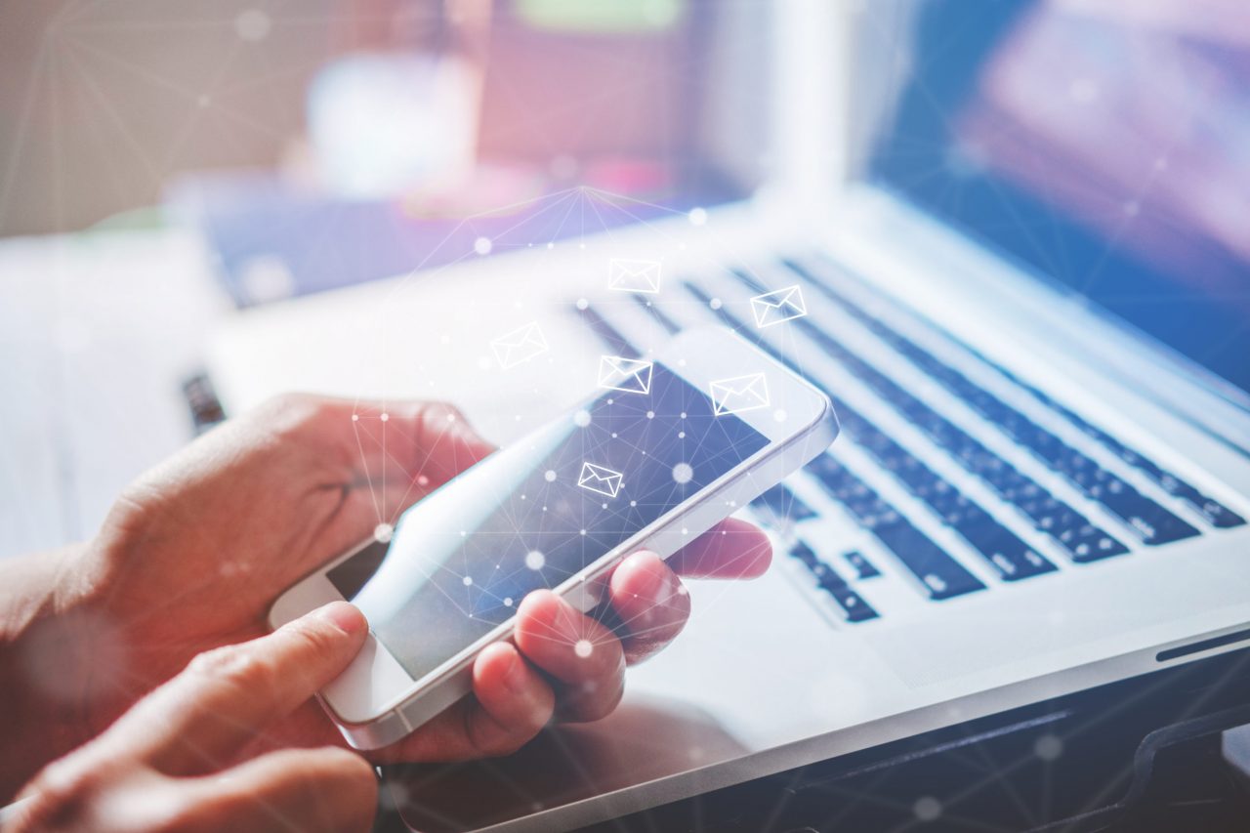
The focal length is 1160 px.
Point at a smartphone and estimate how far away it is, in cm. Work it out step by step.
Position in the image: (559, 518)
Endpoints: (324, 693), (789, 373)
Apparent span = sqrt((789 - 324)^2 + (693 - 373)^2) = 564 px
Real span ≈ 11.3 cm
Distance from the camera = focal length * real span / apparent span = 1160 * 11.3 / 564 = 23.2 cm
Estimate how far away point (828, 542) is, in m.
0.257
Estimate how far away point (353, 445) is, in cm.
27.7
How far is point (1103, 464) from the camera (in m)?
0.265
